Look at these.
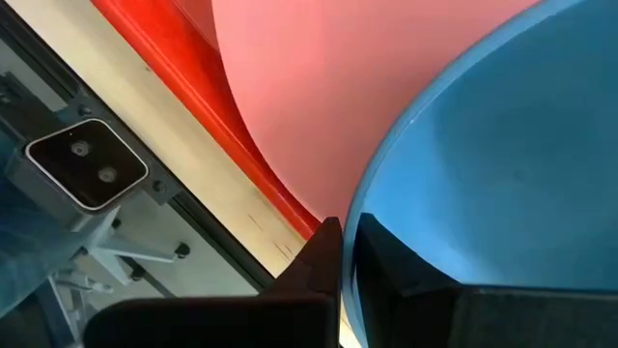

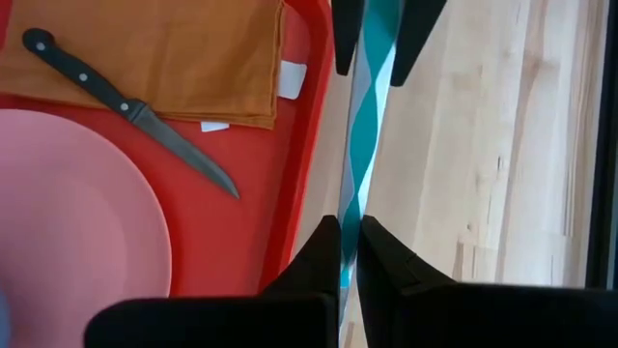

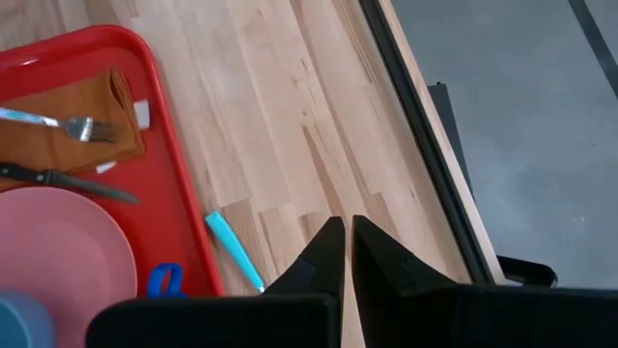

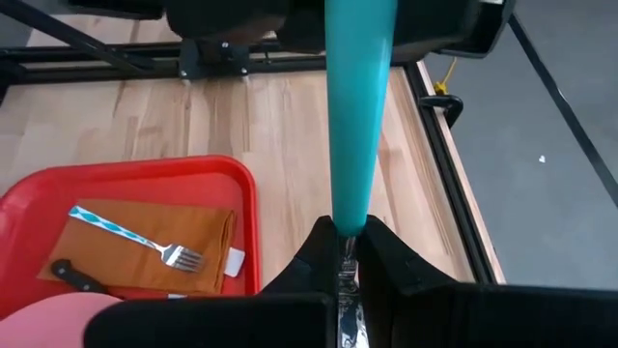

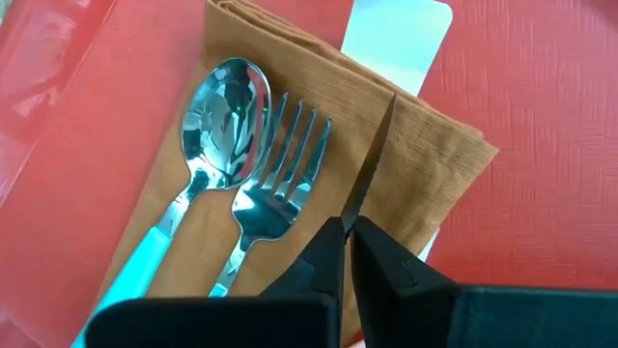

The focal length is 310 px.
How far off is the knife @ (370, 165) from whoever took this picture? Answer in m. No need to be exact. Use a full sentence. The estimated depth of the knife @ (370, 165) from the camera is 0.12 meters.
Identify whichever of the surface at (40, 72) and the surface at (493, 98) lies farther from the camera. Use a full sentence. Between the surface at (40, 72) and the surface at (493, 98), the object deeper in the scene is the surface at (40, 72).
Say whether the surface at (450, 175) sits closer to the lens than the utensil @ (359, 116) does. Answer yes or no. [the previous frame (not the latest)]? no
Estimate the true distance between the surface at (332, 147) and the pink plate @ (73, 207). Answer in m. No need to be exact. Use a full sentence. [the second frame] The surface at (332, 147) and the pink plate @ (73, 207) are 0.23 meters apart.
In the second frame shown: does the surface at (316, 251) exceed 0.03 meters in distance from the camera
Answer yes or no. yes
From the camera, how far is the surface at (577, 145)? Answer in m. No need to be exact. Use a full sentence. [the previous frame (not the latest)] The surface at (577, 145) sits 1.64 meters from the camera.
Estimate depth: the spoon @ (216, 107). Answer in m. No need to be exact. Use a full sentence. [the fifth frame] From the look of it, the spoon @ (216, 107) is 0.13 meters from the camera.
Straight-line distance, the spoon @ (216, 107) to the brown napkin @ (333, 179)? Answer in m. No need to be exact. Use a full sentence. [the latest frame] The vector from the spoon @ (216, 107) to the brown napkin @ (333, 179) has a length of 0.06 meters.
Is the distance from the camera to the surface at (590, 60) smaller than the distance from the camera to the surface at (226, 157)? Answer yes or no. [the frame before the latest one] no
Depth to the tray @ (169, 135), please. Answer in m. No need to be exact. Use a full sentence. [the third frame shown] The estimated depth of the tray @ (169, 135) from the camera is 0.40 meters.
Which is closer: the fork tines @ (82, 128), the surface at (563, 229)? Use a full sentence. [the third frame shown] Of the two, the fork tines @ (82, 128) and the surface at (563, 229), the one nearest the camera is the fork tines @ (82, 128).
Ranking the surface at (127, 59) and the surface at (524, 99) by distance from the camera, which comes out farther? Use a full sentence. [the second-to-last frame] From the camera's viewpoint, the farther of the surface at (127, 59) and the surface at (524, 99) is the surface at (524, 99).
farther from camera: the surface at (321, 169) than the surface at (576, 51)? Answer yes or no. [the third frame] no
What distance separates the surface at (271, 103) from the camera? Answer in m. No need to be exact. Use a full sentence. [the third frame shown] From the look of it, the surface at (271, 103) is 0.43 meters from the camera.
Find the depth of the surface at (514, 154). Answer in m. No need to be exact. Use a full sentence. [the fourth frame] The surface at (514, 154) has a depth from the camera of 1.59 meters.
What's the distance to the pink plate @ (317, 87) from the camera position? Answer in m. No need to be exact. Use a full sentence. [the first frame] Measured from the camera, the pink plate @ (317, 87) is 0.14 meters away.
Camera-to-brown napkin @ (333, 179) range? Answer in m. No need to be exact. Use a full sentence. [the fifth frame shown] The camera is separated from the brown napkin @ (333, 179) by 0.12 meters.
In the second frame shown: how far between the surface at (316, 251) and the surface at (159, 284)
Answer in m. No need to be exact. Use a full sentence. As the crow flies, the surface at (316, 251) to the surface at (159, 284) is 0.22 meters.
